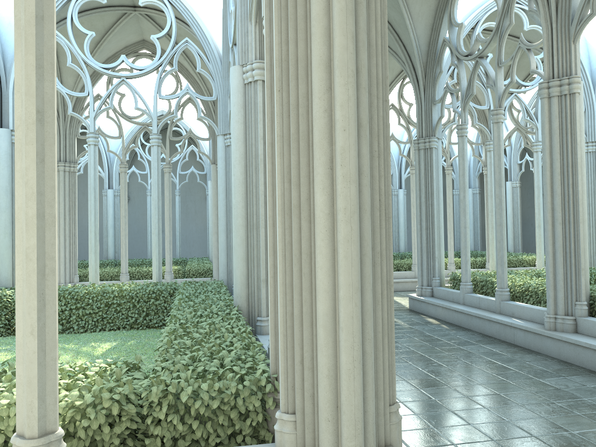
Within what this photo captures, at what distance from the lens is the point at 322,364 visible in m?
2.85

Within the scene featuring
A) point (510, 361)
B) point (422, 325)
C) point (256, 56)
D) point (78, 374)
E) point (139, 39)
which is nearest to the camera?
point (78, 374)

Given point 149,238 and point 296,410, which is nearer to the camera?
point 296,410

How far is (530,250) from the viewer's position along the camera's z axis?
28460 millimetres

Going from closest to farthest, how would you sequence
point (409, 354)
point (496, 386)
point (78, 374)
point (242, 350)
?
1. point (78, 374)
2. point (242, 350)
3. point (496, 386)
4. point (409, 354)

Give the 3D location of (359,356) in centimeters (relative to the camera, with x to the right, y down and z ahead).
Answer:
(33, 72, 278)

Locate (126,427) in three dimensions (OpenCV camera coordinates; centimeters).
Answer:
(-109, 130, 328)

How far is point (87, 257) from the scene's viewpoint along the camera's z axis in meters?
27.0

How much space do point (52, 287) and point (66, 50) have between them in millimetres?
9590

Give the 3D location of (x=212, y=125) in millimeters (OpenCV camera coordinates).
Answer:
(-1866, -2146, 11295)

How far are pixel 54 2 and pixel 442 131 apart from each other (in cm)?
1070

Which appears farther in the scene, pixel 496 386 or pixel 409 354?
pixel 409 354

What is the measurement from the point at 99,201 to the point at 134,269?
12957mm

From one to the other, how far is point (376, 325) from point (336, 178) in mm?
891

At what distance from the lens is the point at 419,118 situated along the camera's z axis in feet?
40.3

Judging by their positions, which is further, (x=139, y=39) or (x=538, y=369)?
(x=139, y=39)

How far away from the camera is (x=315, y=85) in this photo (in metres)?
2.90

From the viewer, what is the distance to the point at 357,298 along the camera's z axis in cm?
279

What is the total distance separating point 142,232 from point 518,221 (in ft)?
61.2

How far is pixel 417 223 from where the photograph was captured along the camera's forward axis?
40.0 ft

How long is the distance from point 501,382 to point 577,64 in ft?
15.5

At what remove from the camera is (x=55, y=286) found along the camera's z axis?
277cm

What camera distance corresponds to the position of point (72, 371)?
3826mm
